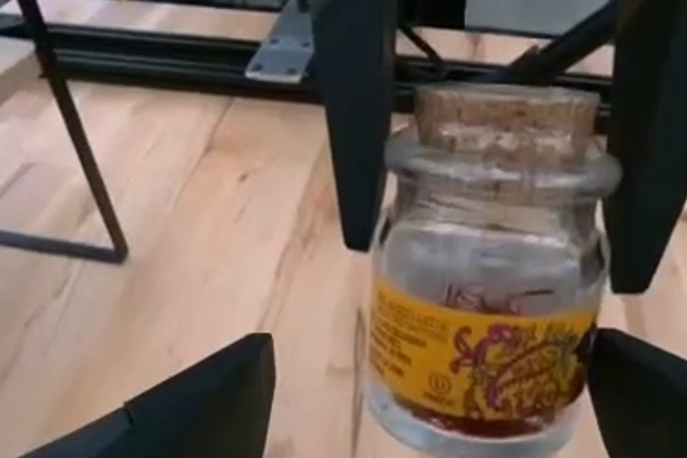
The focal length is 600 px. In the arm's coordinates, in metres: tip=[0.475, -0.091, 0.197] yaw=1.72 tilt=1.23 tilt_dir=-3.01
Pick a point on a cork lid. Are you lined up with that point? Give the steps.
Cork lid: at (496, 122)
Where the gripper would land if lowered straight down: (436, 361)
Error right in the image ≈ 0.004 m
Error up in the image ≈ 0.006 m
Image right, in the arm's axes = (cos(yaw), sin(yaw)) = (cos(1.72), sin(1.72)) = (-0.149, 0.989)
Image up, in the arm's axes = (-sin(yaw), cos(yaw)) = (-0.989, -0.149)
Move = error right * image right + error up * image up = 0.004 * (-0.149, 0.989) + 0.006 * (-0.989, -0.149) = (-0.007, 0.003) m
Target = tip + move = (0.475, -0.091) + (-0.007, 0.003) = (0.468, -0.088) m
Distance to move = sqrt((-0.007)^2 + 0.003^2) = 0.008 m
Lined up (within 0.02 m)? 0.008 < 0.02, so yes
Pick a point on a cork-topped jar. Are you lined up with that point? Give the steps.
Cork-topped jar: at (489, 254)
Where the gripper would land if lowered straight down: (436, 361)
Error right in the image ≈ 0.004 m
Error up in the image ≈ -0.005 m (measured parallel to the ground, though from here the point appears above the landing spot)
Image right, in the arm's axes = (cos(yaw), sin(yaw)) = (cos(1.72), sin(1.72)) = (-0.149, 0.989)
Image up, in the arm's axes = (-sin(yaw), cos(yaw)) = (-0.989, -0.149)
Move = error right * image right + error up * image up = 0.004 * (-0.149, 0.989) + (-0.005) * (-0.989, -0.149) = (0.004, 0.005) m
Target = tip + move = (0.475, -0.091) + (0.004, 0.005) = (0.479, -0.086) m
Distance to move = sqrt(0.004^2 + 0.005^2) = 0.006 m
Lined up (within 0.02 m)? 0.006 < 0.02, so yes
